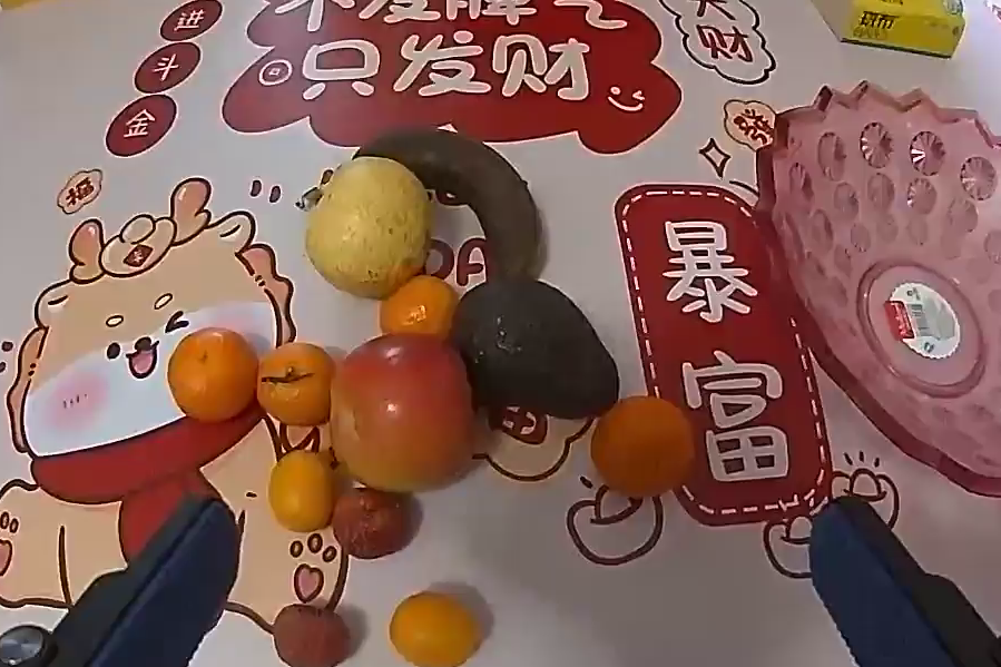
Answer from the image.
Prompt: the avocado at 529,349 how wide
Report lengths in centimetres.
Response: Approximately 7.0 centimetres.

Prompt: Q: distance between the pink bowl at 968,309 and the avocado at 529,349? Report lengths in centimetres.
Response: Approximately 29.2 centimetres.

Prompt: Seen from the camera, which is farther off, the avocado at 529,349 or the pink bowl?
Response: The pink bowl.

